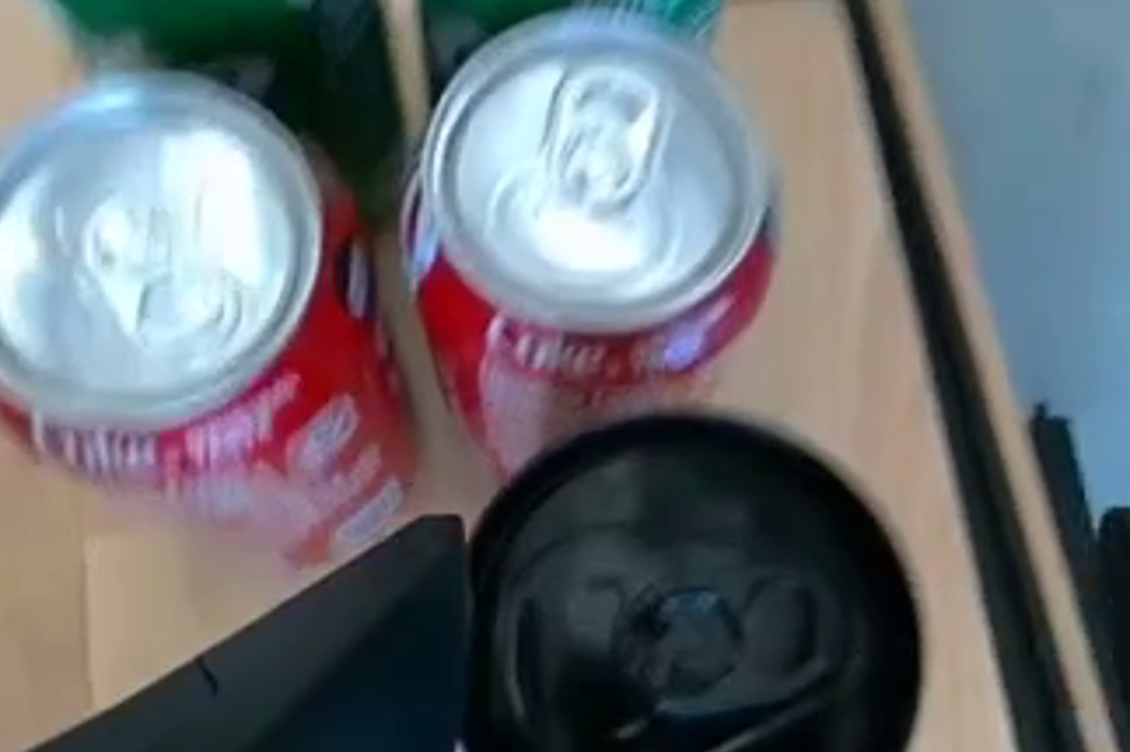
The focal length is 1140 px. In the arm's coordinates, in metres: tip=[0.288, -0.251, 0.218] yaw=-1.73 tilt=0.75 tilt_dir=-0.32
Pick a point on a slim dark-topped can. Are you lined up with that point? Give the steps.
Slim dark-topped can: pixel (683, 648)
Spot straight below the gripper: (738, 611)
Offset right in the image: about -0.006 m
Offset up in the image: about -0.004 m
Image right, in the arm's axes = (cos(yaw), sin(yaw)) = (cos(-1.73), sin(-1.73)) = (-0.159, -0.987)
Image up, in the arm's axes = (-sin(yaw), cos(yaw)) = (0.987, -0.159)
Move = offset right * image right + offset up * image up = -0.006 * (-0.159, -0.987) + (-0.004) * (0.987, -0.159) = (-0.003, 0.007) m
New position = tip + move = (0.288, -0.251) + (-0.003, 0.007) = (0.285, -0.244) m
Distance to move = sqrt((-0.003)^2 + 0.007^2) = 0.008 m
Lined up (within 0.02 m)? 0.008 < 0.02, so yes
